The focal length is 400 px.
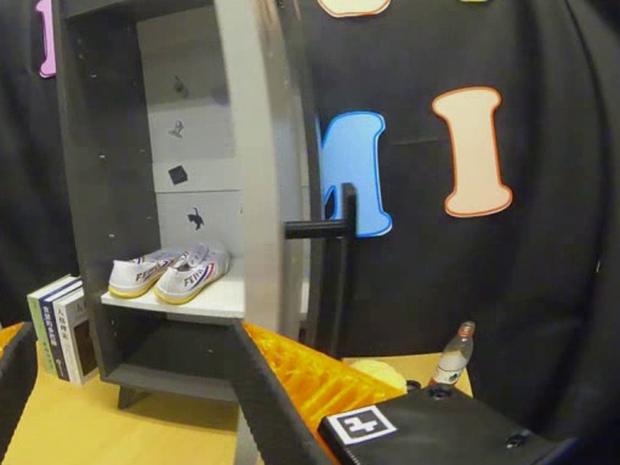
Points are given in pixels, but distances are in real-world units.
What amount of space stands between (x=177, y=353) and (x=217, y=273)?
0.213 m

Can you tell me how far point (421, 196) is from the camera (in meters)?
0.866

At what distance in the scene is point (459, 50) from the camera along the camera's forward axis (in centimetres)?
78.5

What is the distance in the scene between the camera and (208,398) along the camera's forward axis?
606 millimetres

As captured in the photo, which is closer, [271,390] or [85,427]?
[271,390]

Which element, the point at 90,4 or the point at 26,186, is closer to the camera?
the point at 90,4

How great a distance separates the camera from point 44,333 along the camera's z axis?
666 millimetres

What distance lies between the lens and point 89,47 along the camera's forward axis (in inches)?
20.46

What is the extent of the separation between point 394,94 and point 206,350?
71.5 centimetres

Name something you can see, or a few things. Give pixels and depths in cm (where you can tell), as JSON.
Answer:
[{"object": "dark grey shoe cabinet", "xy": [94, 181], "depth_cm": 56.0}, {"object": "small bottle", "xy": [453, 353]}, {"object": "black bar handle", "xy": [345, 257], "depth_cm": 87.4}]

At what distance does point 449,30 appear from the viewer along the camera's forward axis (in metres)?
0.776

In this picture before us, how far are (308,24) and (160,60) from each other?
13.76 inches

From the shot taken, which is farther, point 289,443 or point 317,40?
point 317,40

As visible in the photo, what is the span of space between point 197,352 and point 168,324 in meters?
0.134

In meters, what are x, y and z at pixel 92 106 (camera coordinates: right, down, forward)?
(-0.345, -0.237, 0.546)

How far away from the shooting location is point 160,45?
0.711 metres

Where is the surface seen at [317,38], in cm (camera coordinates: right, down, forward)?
(5.1, -47.6, 79.3)

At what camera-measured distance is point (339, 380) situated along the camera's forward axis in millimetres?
120
